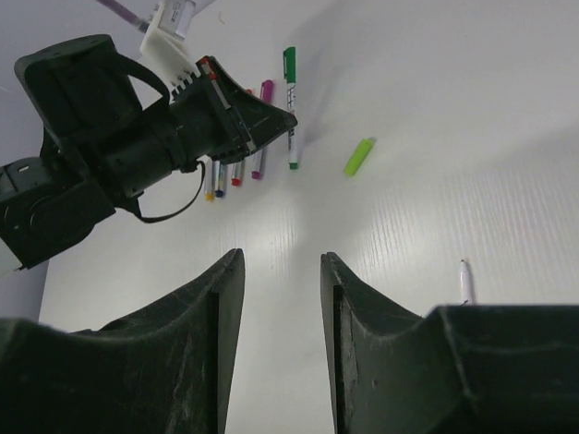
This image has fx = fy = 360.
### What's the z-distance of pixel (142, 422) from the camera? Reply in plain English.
From the lens, pixel (142, 422) is about 58 mm away.

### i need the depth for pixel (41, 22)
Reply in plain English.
The range from the camera to pixel (41, 22) is 663 mm.

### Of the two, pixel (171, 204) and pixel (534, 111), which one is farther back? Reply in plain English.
Given pixel (171, 204) and pixel (534, 111), the farther one from the lens is pixel (171, 204).

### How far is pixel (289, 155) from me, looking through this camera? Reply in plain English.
In this image, the depth of pixel (289, 155) is roughly 436 mm.

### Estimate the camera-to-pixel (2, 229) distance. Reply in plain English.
From the lens, pixel (2, 229) is about 248 mm away.

